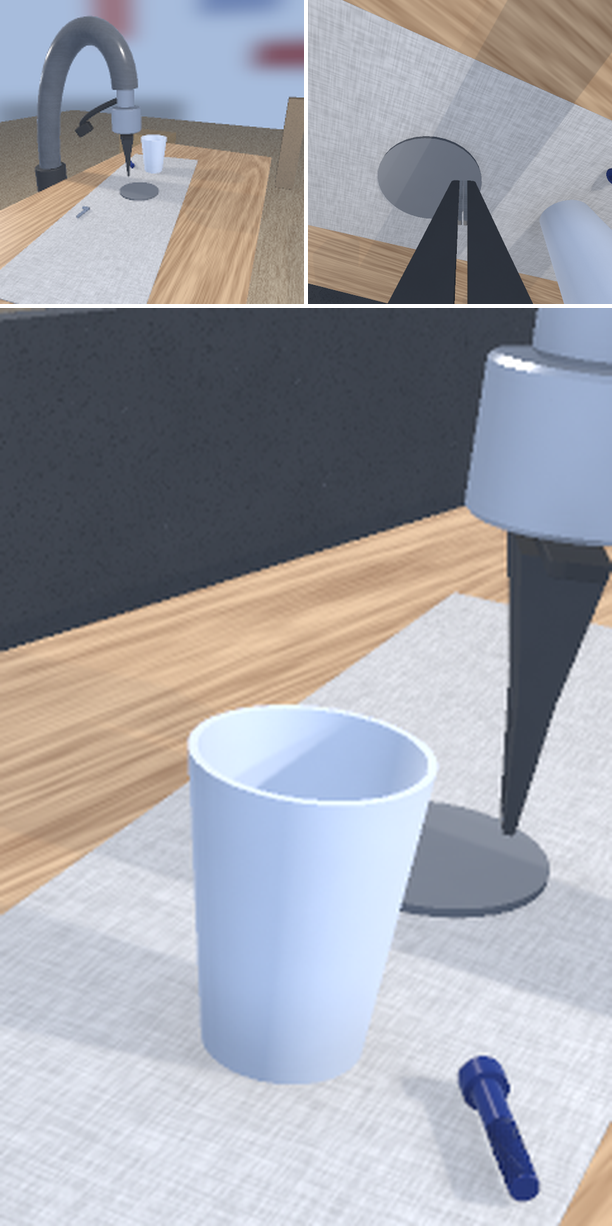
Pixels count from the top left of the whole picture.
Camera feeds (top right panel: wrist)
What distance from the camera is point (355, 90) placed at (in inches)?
5.69

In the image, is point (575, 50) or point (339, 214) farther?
point (339, 214)

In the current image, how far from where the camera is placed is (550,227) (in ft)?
0.646

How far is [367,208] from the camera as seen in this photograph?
211 mm

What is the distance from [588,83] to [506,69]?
63 mm

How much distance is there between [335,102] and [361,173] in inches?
2.79

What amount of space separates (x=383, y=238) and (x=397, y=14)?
23.7cm

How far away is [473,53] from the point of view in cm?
13.5

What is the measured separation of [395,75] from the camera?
14.0cm

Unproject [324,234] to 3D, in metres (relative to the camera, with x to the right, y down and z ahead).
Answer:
(-0.171, 0.104, 0.236)

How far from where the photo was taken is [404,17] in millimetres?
123

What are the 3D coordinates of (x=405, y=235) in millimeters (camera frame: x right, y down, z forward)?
(-69, 104, 237)

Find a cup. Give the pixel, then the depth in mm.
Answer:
[594,259], 151 mm

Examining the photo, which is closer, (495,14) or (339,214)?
(495,14)

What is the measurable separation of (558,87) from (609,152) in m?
0.084

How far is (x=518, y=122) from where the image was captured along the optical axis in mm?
161

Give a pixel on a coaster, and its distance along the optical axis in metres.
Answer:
(424, 173), 0.182 metres

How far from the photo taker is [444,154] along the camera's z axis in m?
0.171

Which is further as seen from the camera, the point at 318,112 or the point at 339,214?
the point at 339,214
